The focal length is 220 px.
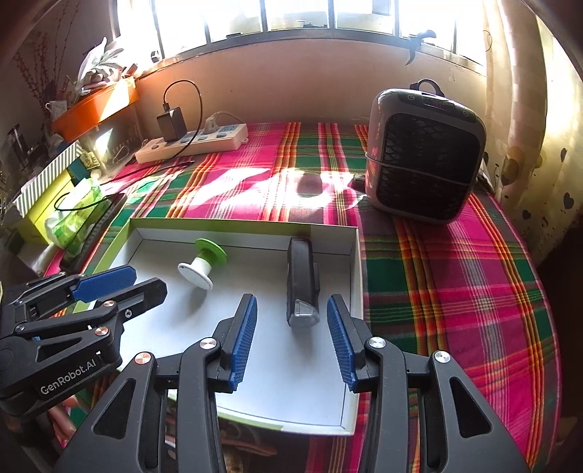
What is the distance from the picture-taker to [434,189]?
0.573 ft

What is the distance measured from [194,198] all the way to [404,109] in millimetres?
257

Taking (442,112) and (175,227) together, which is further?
(175,227)

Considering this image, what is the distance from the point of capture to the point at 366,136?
37.0cm

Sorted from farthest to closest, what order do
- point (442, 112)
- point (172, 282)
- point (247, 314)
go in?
1. point (172, 282)
2. point (442, 112)
3. point (247, 314)

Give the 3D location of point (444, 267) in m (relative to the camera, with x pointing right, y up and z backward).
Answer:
(0.148, -0.023, -0.178)

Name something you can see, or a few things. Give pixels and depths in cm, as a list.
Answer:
- black bike light [301, 280]: 15.2 cm
- plaid cloth [456, 291]: 16.0 cm
- small heater [425, 153]: 15.7 cm

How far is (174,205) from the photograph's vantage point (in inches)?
10.42

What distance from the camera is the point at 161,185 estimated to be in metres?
0.31

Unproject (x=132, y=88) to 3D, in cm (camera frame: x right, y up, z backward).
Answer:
(-39.6, 39.2, -35.6)

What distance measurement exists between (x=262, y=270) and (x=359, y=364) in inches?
5.12

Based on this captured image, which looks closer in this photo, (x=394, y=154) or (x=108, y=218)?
(x=394, y=154)

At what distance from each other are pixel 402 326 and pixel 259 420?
12.2cm

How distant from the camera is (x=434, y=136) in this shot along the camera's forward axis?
0.14 metres

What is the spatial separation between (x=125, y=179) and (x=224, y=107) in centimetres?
27.9

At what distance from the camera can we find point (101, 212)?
0.949 ft

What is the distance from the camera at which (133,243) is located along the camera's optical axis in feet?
0.70

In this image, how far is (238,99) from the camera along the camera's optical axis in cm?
42.9
